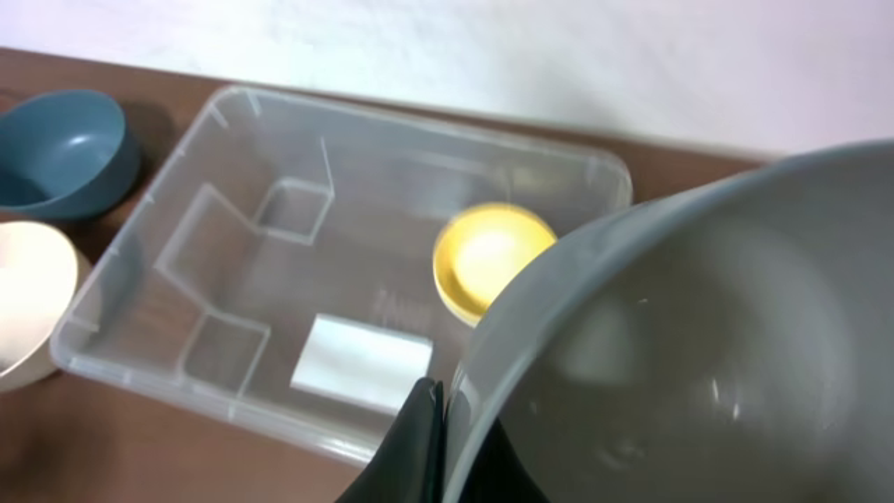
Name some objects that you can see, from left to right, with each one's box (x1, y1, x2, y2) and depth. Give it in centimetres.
- clear plastic bin: [52, 87, 631, 464]; 47.9 cm
- yellow cup: [433, 203, 556, 326]; 43.6 cm

